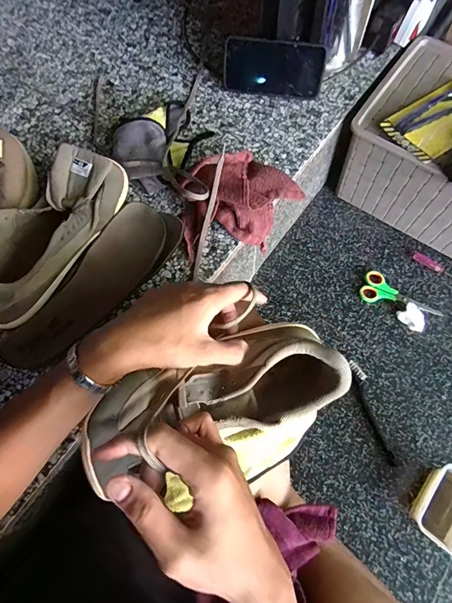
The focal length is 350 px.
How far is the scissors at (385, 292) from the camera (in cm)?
66.0
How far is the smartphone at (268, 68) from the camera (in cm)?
59.2
